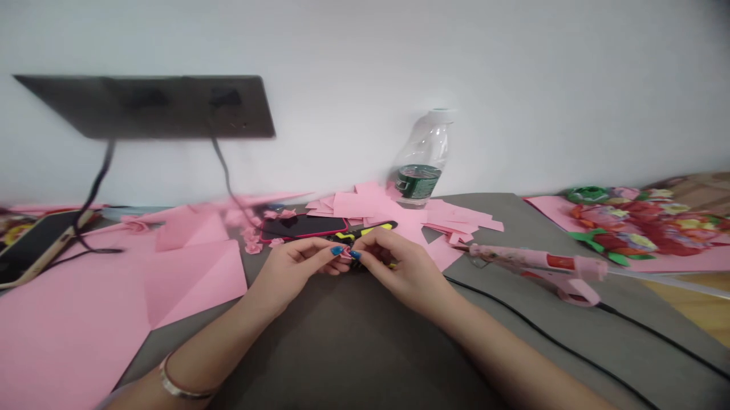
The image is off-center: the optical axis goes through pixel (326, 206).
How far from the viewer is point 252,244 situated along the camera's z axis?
0.899 feet

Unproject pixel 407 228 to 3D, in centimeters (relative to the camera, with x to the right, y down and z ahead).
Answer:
(14.1, 5.2, 31.1)

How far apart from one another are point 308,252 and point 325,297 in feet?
0.257

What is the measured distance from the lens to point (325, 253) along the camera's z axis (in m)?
0.197

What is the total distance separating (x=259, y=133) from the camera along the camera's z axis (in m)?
0.245

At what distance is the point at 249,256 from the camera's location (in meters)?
0.268

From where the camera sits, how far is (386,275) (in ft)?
0.587

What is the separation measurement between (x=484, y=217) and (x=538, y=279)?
0.137 metres

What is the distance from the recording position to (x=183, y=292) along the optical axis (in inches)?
8.87

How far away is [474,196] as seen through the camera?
15.00 inches

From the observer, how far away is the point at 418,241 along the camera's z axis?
291mm

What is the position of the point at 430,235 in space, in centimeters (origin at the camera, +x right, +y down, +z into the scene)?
(17.3, 6.6, 29.6)

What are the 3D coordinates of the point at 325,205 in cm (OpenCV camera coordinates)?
(-0.2, -0.1, 35.6)

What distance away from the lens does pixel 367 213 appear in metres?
0.329
